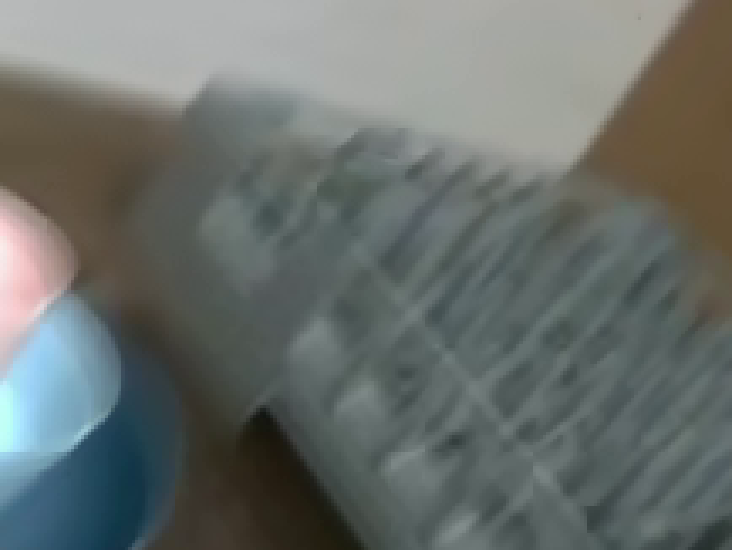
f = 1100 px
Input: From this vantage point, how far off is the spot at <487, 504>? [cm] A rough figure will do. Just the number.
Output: 43
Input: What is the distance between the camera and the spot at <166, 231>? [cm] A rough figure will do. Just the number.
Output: 58
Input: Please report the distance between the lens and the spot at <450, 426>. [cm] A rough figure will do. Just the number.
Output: 45
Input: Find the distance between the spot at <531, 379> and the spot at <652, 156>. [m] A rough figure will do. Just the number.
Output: 0.50
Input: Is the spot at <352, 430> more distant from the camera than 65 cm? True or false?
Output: False.
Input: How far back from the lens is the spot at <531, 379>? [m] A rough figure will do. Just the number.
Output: 0.69
